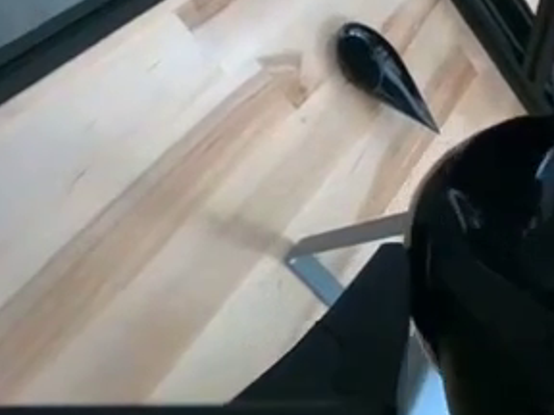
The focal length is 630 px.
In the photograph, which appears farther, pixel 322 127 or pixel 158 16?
pixel 322 127

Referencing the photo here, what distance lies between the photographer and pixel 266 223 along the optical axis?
357 mm

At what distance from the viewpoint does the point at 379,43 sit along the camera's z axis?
42.4cm

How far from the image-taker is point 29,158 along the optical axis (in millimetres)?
296

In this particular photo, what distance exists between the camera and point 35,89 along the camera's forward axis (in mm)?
304

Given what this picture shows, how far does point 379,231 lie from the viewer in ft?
0.987

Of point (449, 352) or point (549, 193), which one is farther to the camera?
point (549, 193)

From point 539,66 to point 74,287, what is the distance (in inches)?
15.91

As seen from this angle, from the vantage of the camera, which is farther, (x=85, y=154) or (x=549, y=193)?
(x=85, y=154)

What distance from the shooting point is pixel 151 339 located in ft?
1.013

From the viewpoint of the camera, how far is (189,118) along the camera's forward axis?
345 mm

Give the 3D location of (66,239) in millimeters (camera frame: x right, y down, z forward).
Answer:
(-92, 14, 298)

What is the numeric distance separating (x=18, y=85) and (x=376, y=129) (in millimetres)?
220

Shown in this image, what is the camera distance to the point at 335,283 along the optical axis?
0.372m

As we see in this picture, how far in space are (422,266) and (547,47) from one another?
0.456 metres

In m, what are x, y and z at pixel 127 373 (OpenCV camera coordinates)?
(-0.065, 0.074, 0.300)

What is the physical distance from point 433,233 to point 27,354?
220 mm
